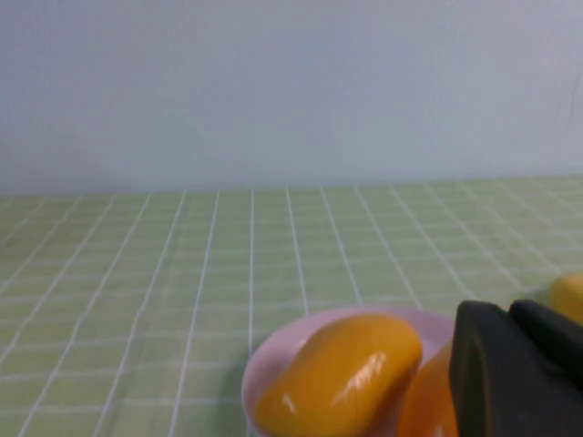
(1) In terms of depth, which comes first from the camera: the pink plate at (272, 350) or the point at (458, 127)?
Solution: That would be the pink plate at (272, 350).
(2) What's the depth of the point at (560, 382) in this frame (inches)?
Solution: Its depth is about 3.2 in.
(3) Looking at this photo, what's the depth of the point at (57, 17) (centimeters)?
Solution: 64.0 cm.
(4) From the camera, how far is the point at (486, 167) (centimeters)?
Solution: It's 74.9 cm away.
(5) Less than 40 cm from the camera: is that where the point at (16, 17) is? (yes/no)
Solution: no
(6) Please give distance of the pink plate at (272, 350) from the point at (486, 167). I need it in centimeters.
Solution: Straight line: 48.9 cm.
